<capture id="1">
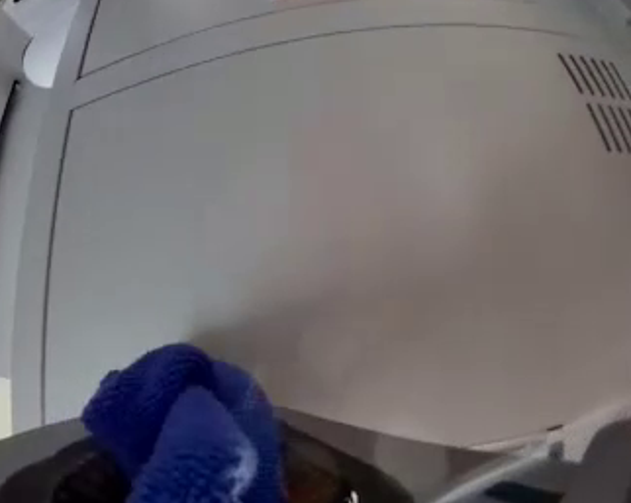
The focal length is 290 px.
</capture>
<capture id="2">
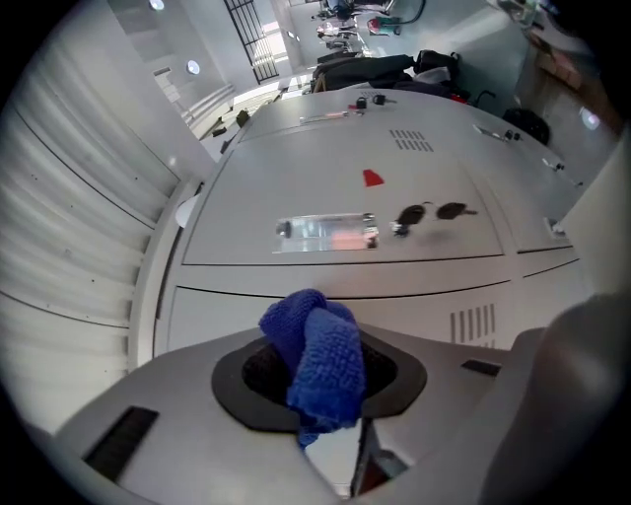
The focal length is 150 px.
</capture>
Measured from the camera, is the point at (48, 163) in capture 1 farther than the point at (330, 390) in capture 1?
yes
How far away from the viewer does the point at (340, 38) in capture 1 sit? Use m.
0.154
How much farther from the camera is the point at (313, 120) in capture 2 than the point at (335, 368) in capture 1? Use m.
0.146
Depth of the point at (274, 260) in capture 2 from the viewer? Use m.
0.148
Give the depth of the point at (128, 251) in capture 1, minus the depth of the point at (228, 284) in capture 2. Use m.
-0.025
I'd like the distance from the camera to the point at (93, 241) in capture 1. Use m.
0.122
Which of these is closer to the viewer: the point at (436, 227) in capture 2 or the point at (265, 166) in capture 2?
point at (436, 227) in capture 2
